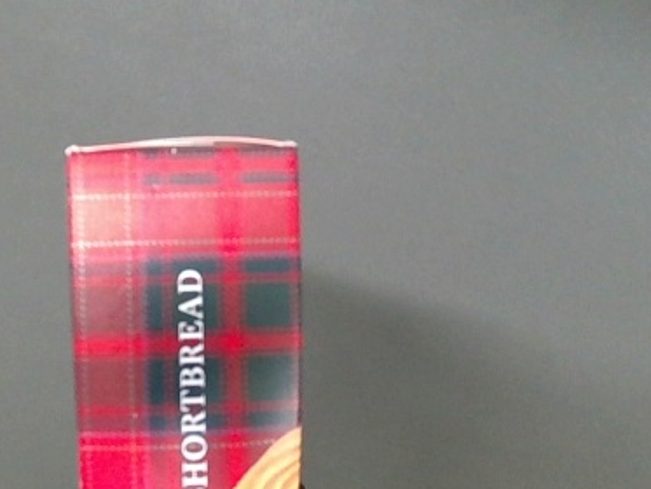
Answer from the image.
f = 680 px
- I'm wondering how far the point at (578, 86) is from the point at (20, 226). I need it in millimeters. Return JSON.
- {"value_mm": 402}
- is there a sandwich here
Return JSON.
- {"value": false}
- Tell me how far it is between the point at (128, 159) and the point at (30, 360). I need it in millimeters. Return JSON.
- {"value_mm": 441}
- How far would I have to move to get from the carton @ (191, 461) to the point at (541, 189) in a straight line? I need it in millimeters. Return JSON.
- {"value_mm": 423}
